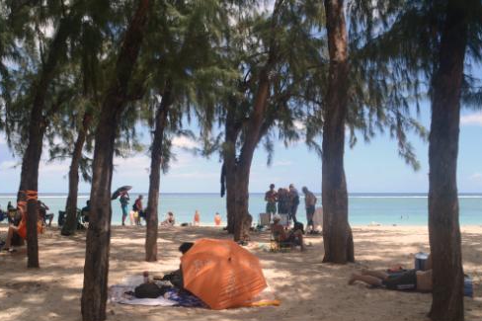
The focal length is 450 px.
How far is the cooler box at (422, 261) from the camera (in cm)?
732.0
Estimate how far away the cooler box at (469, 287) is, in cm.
651.6
